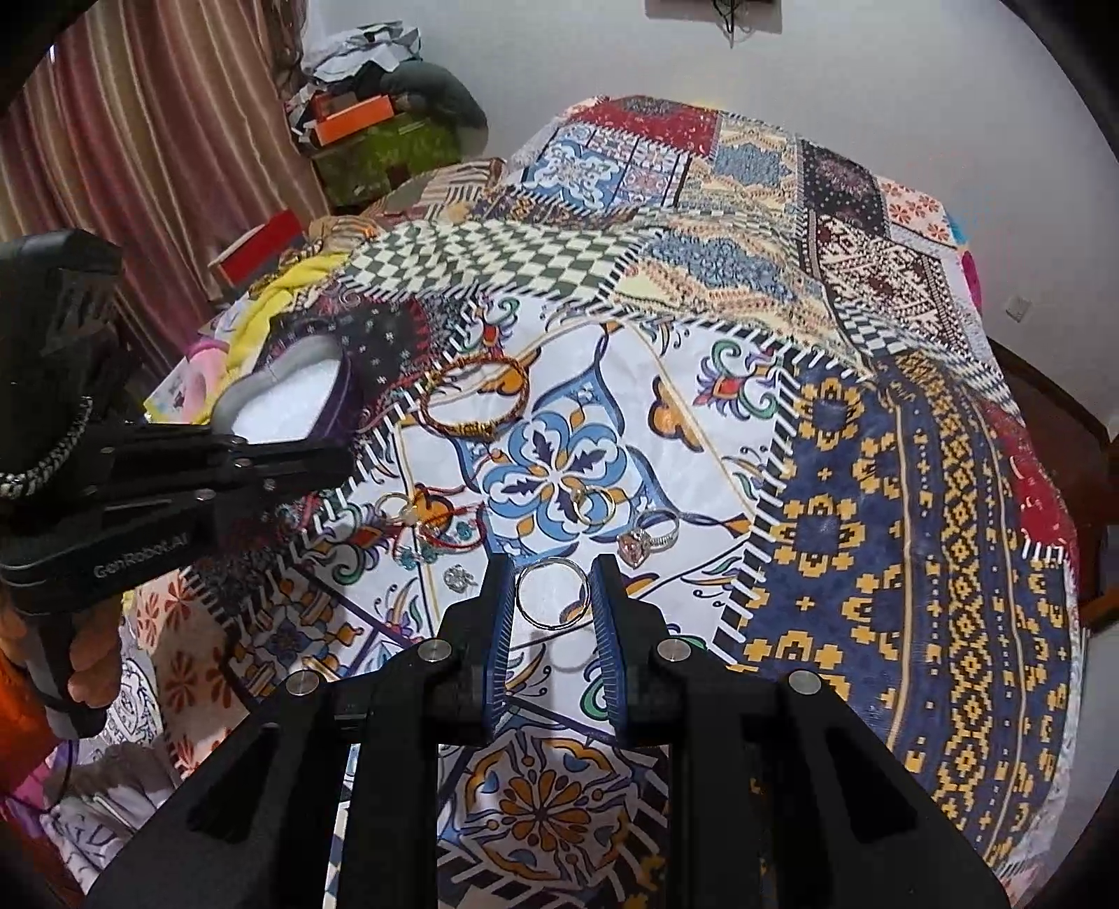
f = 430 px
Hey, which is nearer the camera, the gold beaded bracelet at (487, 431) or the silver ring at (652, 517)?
the silver ring
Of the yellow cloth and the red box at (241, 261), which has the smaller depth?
the yellow cloth
